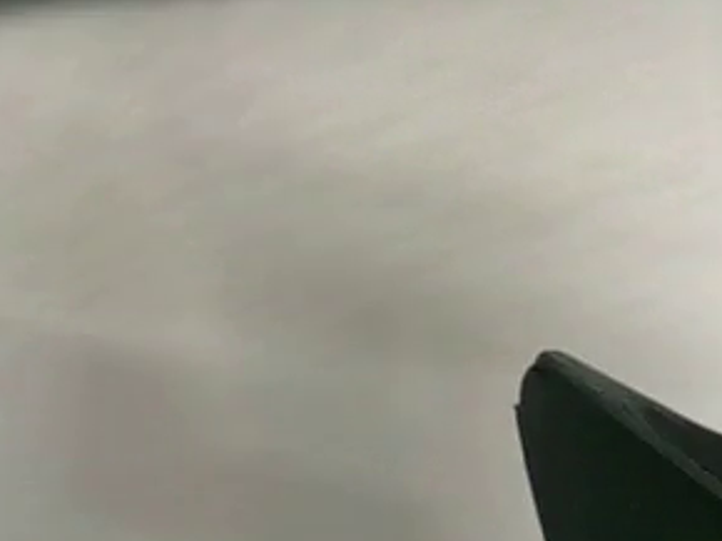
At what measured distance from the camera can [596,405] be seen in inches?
4.86

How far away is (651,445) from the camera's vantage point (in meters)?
0.108

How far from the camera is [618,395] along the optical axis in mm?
126

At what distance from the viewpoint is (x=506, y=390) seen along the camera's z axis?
0.279 meters
